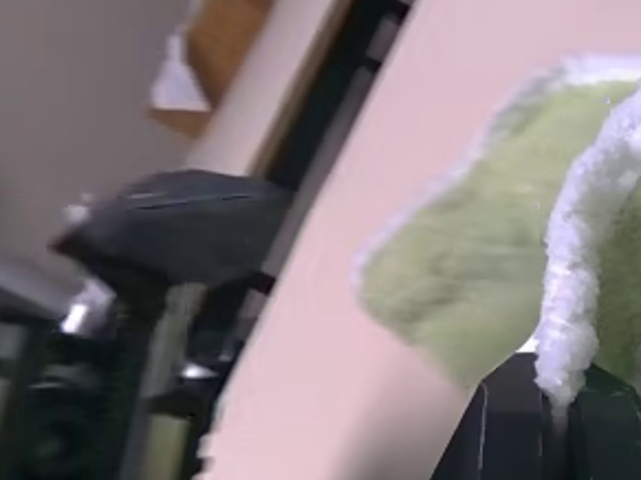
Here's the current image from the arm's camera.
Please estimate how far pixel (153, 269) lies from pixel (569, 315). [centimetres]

About 10.5 centimetres.

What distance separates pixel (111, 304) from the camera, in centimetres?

About 20.5 centimetres.

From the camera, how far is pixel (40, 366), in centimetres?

About 19.7 centimetres.

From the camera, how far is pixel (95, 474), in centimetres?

About 19.5 centimetres.

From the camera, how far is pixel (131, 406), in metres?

About 0.199 metres.

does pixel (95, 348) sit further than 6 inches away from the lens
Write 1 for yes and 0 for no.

1

